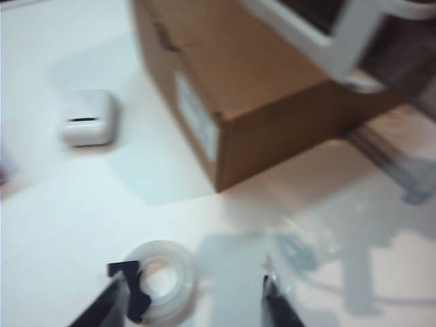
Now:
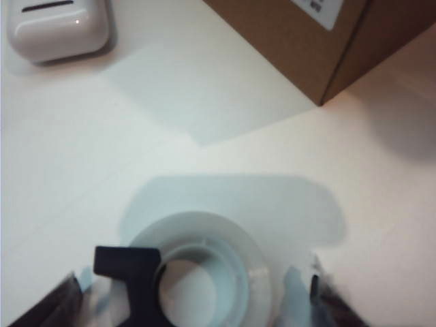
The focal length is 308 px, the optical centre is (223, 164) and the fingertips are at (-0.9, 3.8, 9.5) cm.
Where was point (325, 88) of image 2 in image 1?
[218, 184]
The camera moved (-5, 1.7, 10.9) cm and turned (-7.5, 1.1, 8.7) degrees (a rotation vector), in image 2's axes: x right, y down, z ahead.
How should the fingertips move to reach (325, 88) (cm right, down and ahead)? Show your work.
Same point in image 1: (218, 184)
Lens distortion: small
Without the rotation = (218, 184) rotated by (7.5, -1.1, -8.7) degrees = (212, 145)
Shift in x = 212 - 325 = -113 px
Pixels from centre = 212 - 223 = -11 px
Depth = (focal length * move right - pixels from centre * move ahead) / shift = (308 * (-5) - (-11) * 10.9) / (-113) = (-1540 - (-119.9)) / (-113) = -1420.1 / (-113) = 12.6 cm
Right of the camera = (x - centre x) * depth / focal length = (325 - 223) * 12.6 / 308 = 4.2 cm
Down from the camera = (y - centre y) * depth / focal length = (88 - 164) * 12.6 / 308 = -3.1 cm
Offset = (right, down, depth) - fingertips = (4.2, -3.1, 12.6) - (-0.9, 3.8, 9.5) = (5.1, -6.9, 3.1) cm
Between the fingers? no
